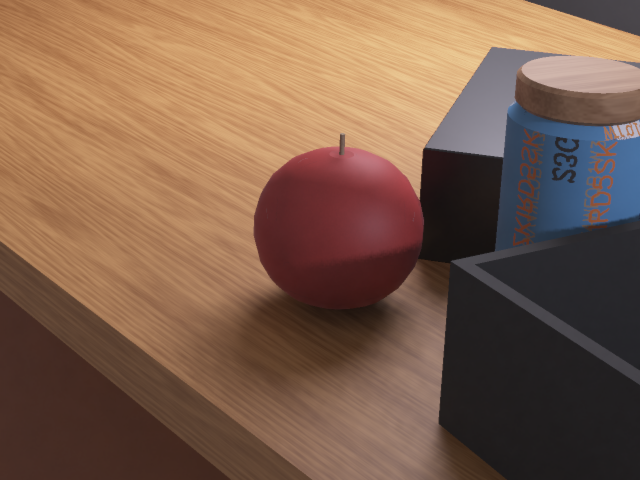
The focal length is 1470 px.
The picture puts the spot at pixel (103, 120) at a depth of 96.2 cm.
Going straight from the spot at pixel (382, 12) to the spot at pixel (636, 193) covers 61.9 cm.
Of the spot at pixel (417, 245) and the spot at pixel (382, 12), the one nearer the lens is the spot at pixel (417, 245).
The picture puts the spot at pixel (636, 193) at a depth of 65.6 cm.
The spot at pixel (407, 228) lies at a distance from the spot at pixel (551, 250) of about 9.8 cm.
The distance between the lens and the spot at pixel (461, 443) is 60.4 cm.
